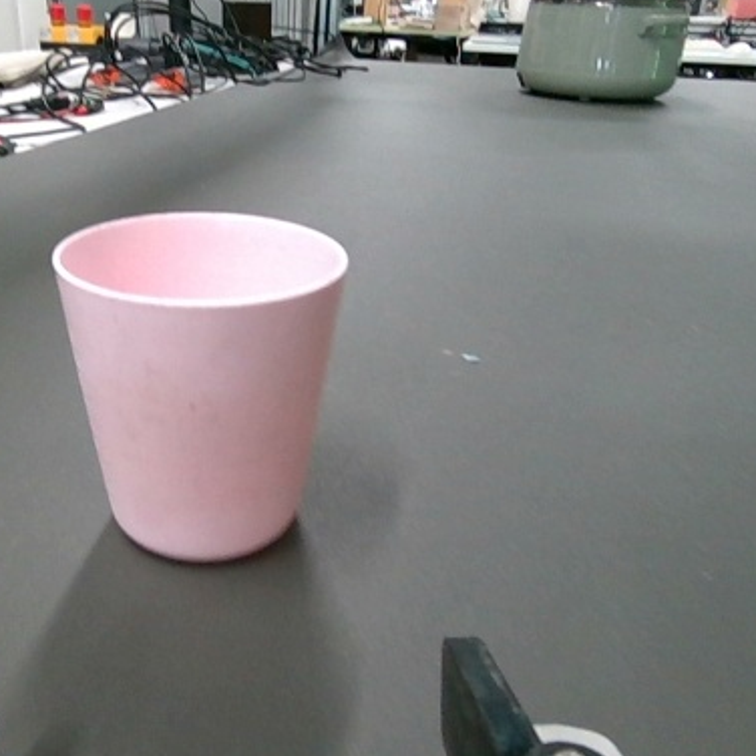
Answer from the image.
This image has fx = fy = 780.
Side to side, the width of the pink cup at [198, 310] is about 6.3 centimeters.
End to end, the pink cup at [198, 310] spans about 10.2 centimeters.
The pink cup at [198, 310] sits 17.3 centimeters from the camera.
